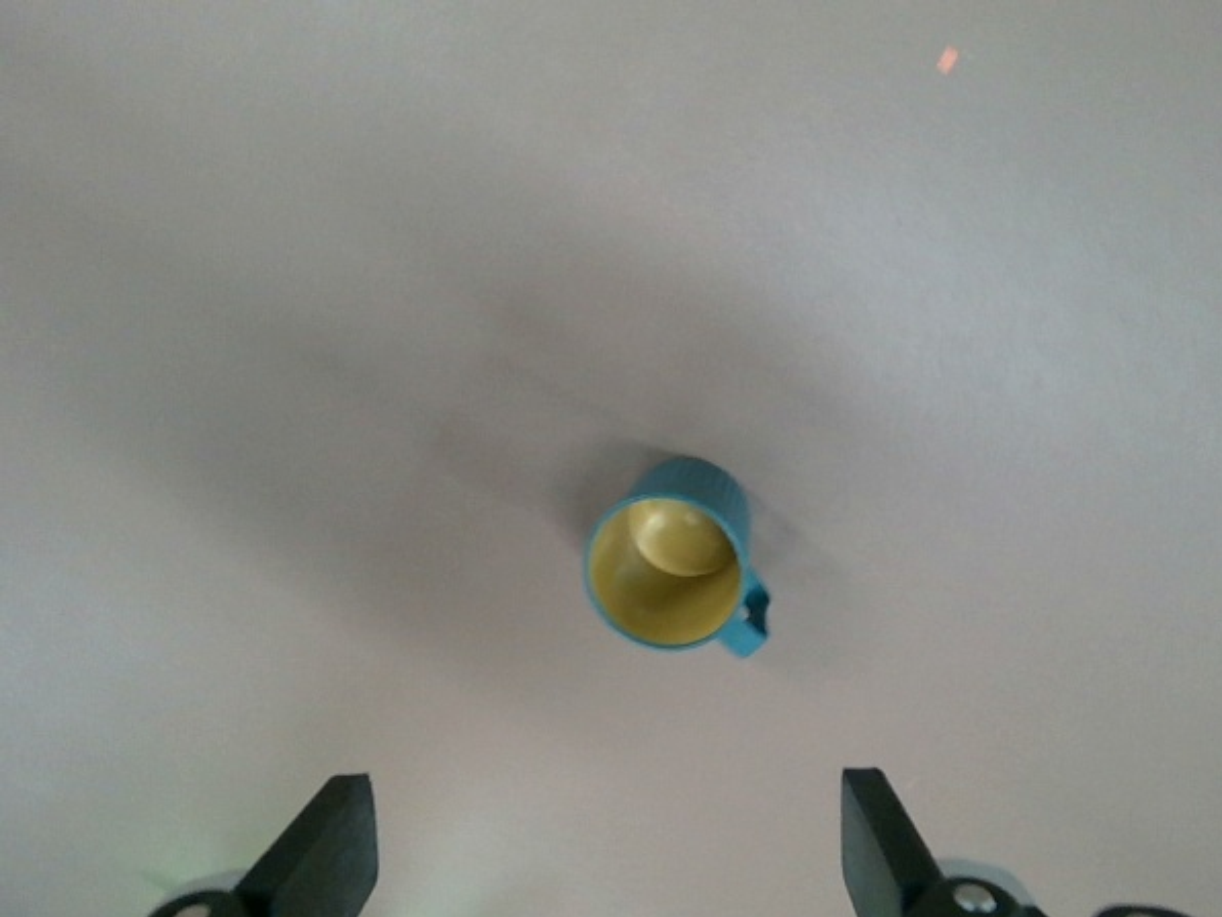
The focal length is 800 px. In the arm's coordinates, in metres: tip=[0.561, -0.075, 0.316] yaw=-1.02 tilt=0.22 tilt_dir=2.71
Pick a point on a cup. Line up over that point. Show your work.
Cup: at (671, 559)
Where the gripper would land: (736, 470)
Gap right in the picture ≈ -0.038 m
Gap up in the picture ≈ -0.054 m
Picture right, in the arm's axes = (cos(yaw), sin(yaw)) = (cos(-1.02), sin(-1.02)) = (0.523, -0.852)
Picture up, in the arm's axes = (-sin(yaw), cos(yaw)) = (0.852, 0.523)
Move = gap right × picture right + gap up × picture up = -0.038 × (0.523, -0.852) + (-0.054) × (0.852, 0.523) = (-0.066, 0.004) m
Target = tip + move = (0.561, -0.075) + (-0.066, 0.004) = (0.495, -0.071) m
Distance to move = √((-0.066)² + 0.004²) = 0.066 m
Lined up already (within 0.02 m)? 0.066 ≥ 0.02, so no
